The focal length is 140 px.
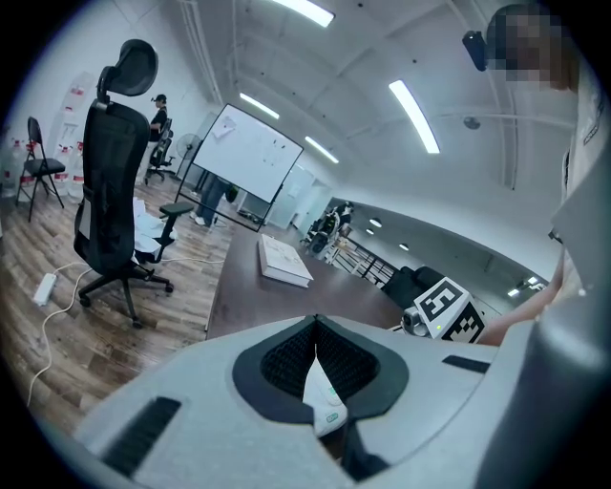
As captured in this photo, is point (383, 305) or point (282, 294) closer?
point (282, 294)

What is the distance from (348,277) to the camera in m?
0.94

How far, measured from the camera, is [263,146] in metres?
1.59

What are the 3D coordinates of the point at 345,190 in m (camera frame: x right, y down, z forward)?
(1.230, -1.982, 4.937)

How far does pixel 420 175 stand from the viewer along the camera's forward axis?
8.939 feet

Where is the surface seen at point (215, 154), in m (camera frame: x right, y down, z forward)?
(-1.207, -1.153, 1.445)

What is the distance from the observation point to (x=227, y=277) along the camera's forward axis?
308 mm

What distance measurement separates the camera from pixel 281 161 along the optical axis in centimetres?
173.0

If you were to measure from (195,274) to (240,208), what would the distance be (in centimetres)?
325.0

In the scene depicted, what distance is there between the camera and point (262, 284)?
1.203 feet

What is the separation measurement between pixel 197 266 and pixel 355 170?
538.1cm

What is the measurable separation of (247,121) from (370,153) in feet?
12.02

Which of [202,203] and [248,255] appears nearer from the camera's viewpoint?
[248,255]

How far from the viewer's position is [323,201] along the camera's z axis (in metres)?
5.23

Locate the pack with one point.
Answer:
(323,390)

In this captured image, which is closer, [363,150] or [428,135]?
[428,135]

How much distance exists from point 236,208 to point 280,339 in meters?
4.69

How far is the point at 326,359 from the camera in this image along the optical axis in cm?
8.5
